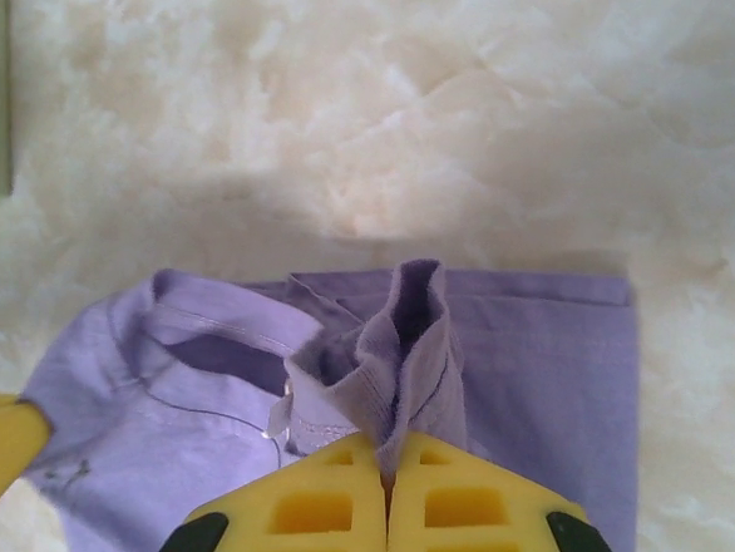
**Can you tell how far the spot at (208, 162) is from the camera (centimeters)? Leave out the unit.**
28.7

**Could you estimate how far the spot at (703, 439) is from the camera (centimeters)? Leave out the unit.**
17.4

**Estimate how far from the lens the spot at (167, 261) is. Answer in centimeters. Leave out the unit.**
29.3

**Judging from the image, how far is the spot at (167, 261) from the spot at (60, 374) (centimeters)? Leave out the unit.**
11.9

